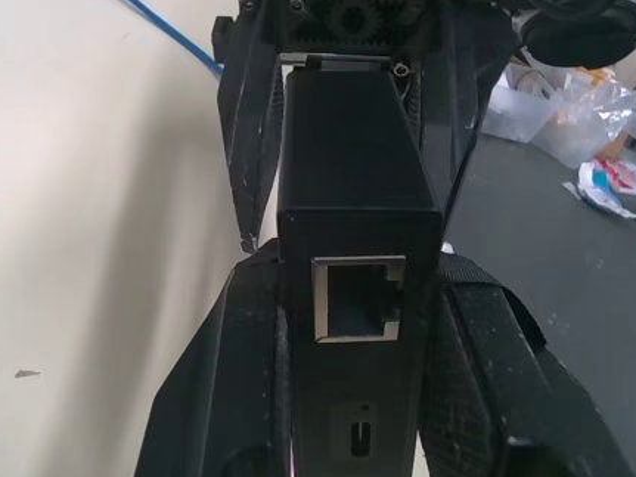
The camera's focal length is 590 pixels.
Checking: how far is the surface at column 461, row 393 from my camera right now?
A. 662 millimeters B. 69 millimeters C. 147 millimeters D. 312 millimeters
B.
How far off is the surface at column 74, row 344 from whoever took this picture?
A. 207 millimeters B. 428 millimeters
A.
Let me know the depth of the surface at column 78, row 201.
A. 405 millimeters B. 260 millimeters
B.
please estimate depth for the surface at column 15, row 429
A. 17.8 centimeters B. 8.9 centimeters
A.
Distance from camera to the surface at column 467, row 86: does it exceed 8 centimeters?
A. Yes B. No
A.
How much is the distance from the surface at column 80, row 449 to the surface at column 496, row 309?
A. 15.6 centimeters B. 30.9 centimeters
A.
